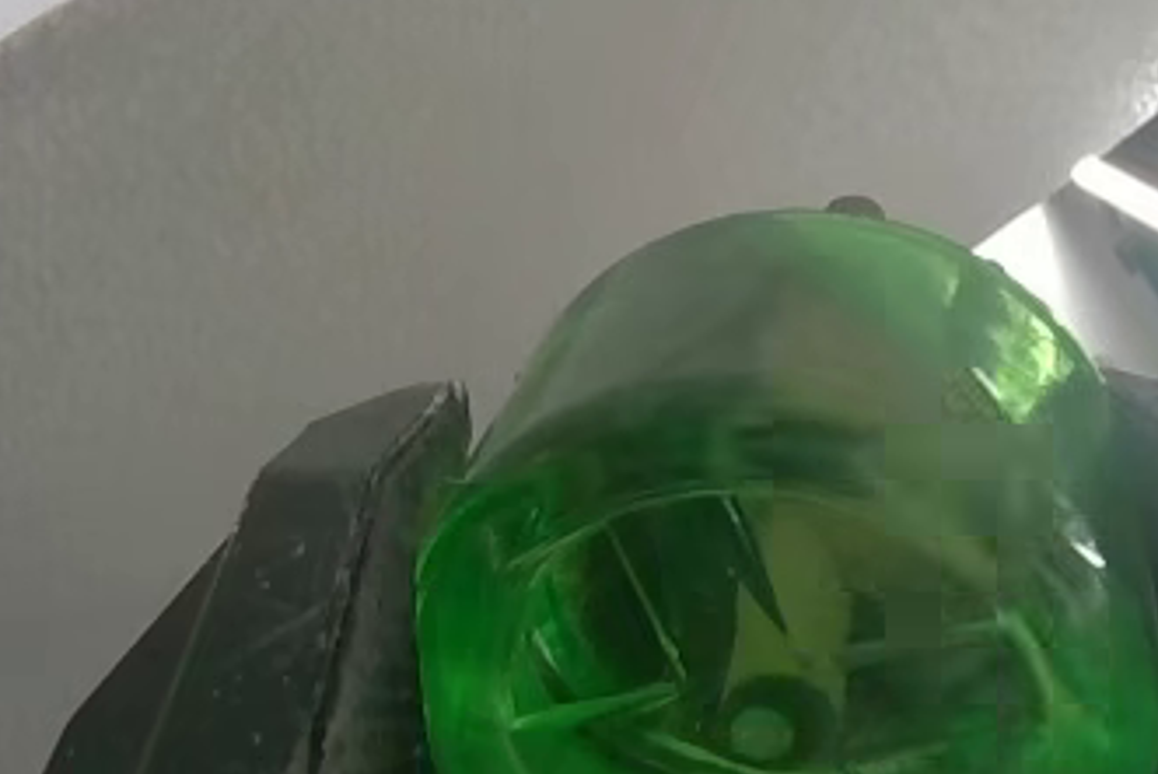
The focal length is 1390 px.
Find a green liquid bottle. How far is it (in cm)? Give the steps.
Location: (788, 642)
Opposite edges: (418, 600), (1145, 600)
Apparent span = 1145 − 418 = 727 px
Actual span ≈ 3.9 cm
Distance from the camera = focal length × actual span / apparent span = 1390 × 3.9 / 727 = 7.5 cm
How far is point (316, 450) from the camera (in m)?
0.08
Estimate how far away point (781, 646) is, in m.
0.07
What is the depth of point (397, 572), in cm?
7.5
